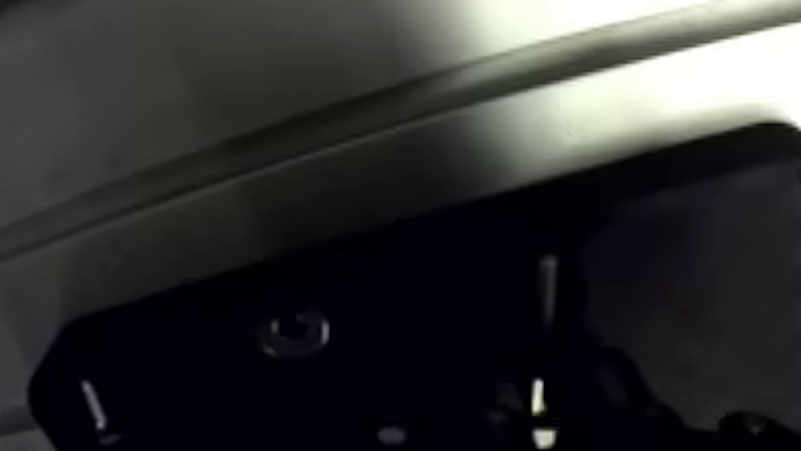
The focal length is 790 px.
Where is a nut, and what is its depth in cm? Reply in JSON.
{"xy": [293, 332], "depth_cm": 18.3}
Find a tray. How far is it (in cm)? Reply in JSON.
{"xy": [767, 239], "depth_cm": 17.1}
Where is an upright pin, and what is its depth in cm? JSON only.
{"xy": [546, 291], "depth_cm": 17.2}
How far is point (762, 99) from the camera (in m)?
0.160
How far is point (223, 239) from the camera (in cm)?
17.8
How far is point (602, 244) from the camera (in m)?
0.172
